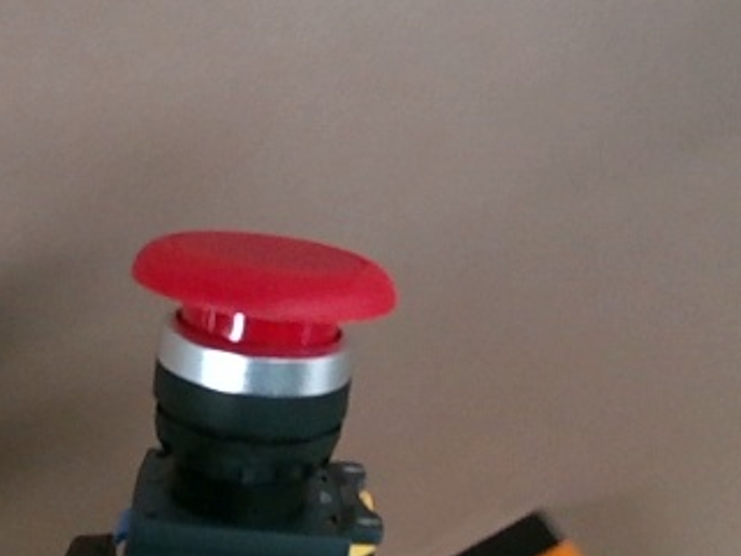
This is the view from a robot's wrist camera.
What is the depth value of the red cap at (260, 281)? Reply in plain English.
The camera's distance to the red cap at (260, 281) comes out to 12.0 cm.
real length of the red cap at (260, 281)? Reply in plain English.
Lengthwise, the red cap at (260, 281) comes in at around 3.5 cm.
